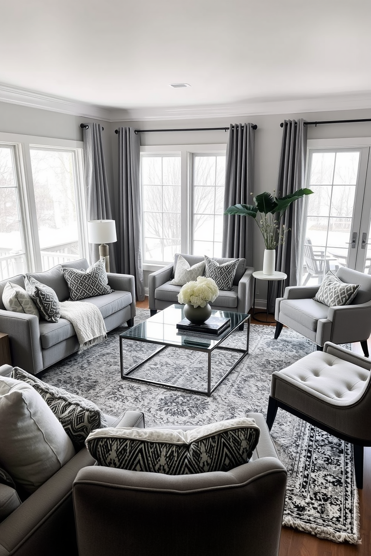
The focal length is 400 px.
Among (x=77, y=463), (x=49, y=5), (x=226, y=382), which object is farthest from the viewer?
(x=226, y=382)

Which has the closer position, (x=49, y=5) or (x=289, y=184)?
(x=49, y=5)

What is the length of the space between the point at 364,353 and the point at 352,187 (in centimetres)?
207

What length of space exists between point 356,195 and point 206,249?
212cm

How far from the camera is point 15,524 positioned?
1.29 m

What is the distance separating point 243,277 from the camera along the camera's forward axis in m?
4.78

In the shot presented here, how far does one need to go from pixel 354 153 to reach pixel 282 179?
0.89 meters

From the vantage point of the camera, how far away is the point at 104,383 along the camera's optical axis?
11.5 feet

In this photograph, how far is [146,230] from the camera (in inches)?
244

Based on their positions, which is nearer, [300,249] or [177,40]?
[177,40]

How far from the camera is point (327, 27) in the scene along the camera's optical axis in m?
2.40

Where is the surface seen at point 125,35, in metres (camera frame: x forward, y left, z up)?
(2.57, 0.39, 1.56)

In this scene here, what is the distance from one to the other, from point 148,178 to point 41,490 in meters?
5.05

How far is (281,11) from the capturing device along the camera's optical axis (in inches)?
85.7

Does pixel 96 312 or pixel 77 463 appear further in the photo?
pixel 96 312

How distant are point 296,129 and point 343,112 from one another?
0.56m

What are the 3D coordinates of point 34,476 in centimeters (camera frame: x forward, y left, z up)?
(146, 55, -73)

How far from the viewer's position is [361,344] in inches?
159

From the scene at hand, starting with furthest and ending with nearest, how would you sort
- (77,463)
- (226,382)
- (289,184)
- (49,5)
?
1. (289,184)
2. (226,382)
3. (49,5)
4. (77,463)

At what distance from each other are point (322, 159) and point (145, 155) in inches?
98.0

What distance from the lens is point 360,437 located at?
2213mm

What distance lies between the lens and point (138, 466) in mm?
1300

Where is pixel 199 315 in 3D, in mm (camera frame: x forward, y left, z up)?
(3574, -125, -333)
